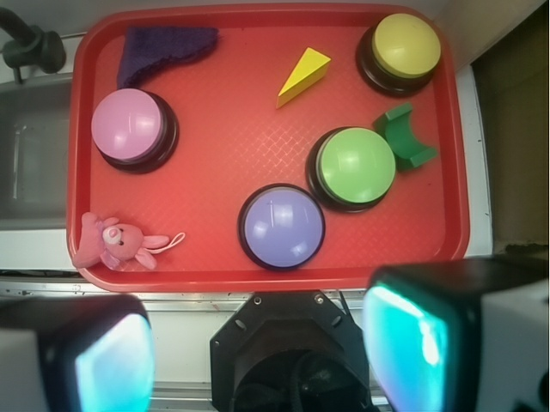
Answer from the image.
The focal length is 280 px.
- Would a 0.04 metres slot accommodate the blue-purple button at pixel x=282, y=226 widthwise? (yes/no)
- No.
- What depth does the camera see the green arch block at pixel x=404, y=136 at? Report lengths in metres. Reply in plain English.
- Relative to the camera, the green arch block at pixel x=404, y=136 sits at a depth of 0.288 metres.
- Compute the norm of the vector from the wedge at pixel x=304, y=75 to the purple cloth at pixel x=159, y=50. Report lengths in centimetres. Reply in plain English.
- Between the wedge at pixel x=304, y=75 and the purple cloth at pixel x=159, y=50, the distance is 15.7 centimetres.
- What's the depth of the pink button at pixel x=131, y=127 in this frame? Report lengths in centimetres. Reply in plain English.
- From the viewpoint of this photo, the pink button at pixel x=131, y=127 is 26.5 centimetres away.
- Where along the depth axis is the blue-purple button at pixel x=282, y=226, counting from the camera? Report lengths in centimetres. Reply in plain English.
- The distance from the camera to the blue-purple button at pixel x=282, y=226 is 25.5 centimetres.
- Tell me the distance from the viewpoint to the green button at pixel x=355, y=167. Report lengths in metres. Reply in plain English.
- From the lens, the green button at pixel x=355, y=167 is about 0.264 metres away.
